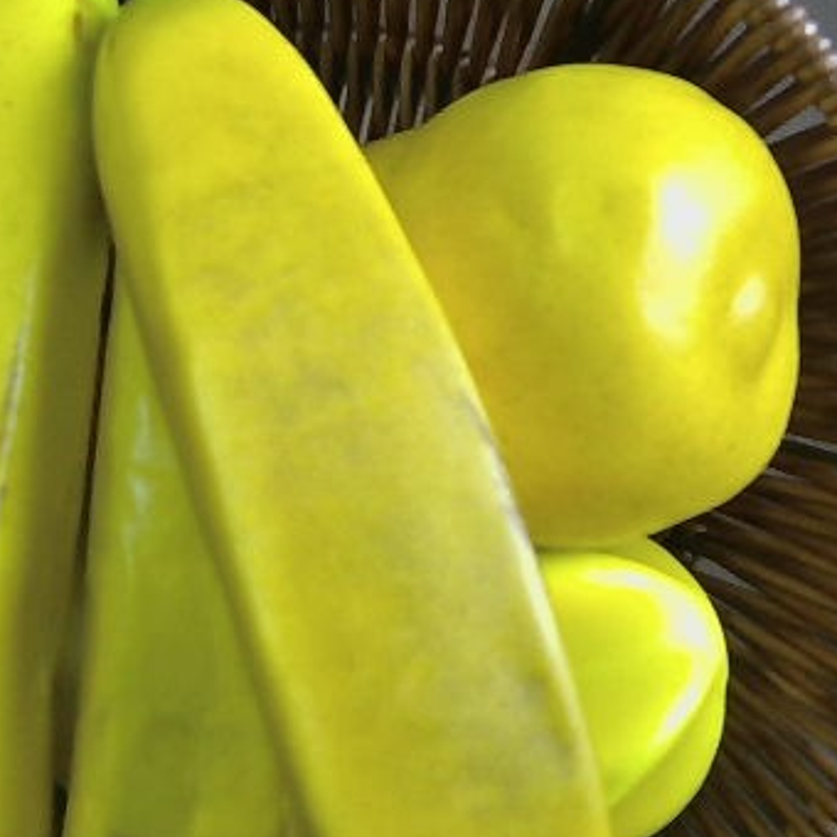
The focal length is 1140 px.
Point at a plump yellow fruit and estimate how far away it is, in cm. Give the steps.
Pixel: (596, 217)
Edge pixels: (534, 71), (720, 501)
Size in the image = √((720 - 534)² + (501 - 71)²) = 469 px
Real size ≈ 7.1 cm
Depth = focal length × real size / size in the image = 1140 × 7.1 / 469 = 17.3 cm
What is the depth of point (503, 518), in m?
0.140
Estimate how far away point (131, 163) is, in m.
0.159
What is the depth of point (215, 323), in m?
0.145
